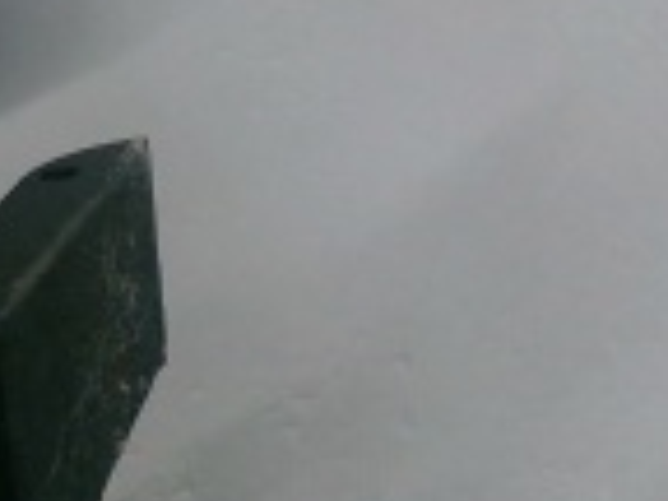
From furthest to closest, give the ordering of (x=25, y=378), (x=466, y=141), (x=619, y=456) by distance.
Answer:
1. (x=466, y=141)
2. (x=619, y=456)
3. (x=25, y=378)

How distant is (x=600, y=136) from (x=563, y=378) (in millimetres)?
45

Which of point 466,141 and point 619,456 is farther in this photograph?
point 466,141

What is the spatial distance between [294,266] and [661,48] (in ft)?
0.263

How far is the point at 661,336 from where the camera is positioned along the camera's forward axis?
0.157 meters

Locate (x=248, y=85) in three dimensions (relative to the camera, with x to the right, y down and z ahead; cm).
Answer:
(-1.4, -2.8, 17.0)

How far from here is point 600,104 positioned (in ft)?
0.571

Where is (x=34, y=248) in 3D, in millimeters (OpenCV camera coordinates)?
(-24, 0, 85)

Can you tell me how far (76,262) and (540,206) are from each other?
9.5cm

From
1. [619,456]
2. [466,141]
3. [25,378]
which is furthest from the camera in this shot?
[466,141]

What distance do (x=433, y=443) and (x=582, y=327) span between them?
0.101ft

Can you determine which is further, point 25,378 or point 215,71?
point 215,71

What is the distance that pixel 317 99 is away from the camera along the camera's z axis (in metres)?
0.170

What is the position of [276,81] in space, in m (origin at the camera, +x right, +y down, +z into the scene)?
(-0.009, -0.029, 0.171)

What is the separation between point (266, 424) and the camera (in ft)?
0.484

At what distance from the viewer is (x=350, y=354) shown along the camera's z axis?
0.152m

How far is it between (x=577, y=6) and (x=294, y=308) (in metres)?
0.079

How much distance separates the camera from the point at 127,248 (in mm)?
102

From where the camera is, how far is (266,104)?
0.169 m

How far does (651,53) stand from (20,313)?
5.38 inches

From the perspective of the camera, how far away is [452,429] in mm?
149

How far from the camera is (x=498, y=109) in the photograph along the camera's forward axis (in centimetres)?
17.2
